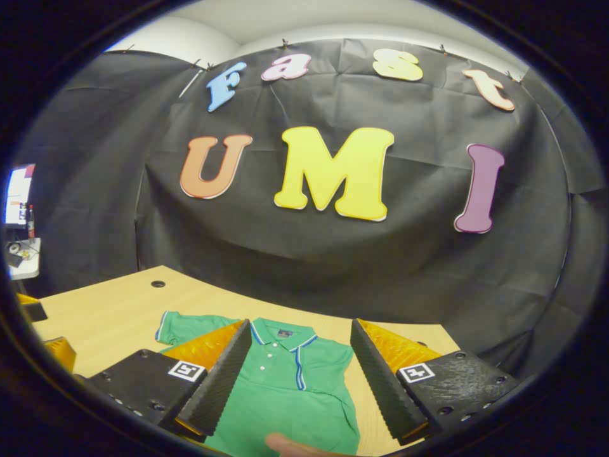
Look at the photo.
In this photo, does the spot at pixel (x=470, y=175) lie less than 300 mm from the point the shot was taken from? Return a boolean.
false
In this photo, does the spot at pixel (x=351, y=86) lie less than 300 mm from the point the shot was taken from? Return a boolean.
false
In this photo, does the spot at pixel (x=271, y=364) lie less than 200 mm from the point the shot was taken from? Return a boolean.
false
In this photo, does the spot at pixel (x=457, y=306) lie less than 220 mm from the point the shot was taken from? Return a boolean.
false
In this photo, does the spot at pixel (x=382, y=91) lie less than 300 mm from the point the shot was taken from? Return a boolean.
false
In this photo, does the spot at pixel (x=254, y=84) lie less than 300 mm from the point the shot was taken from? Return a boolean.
false
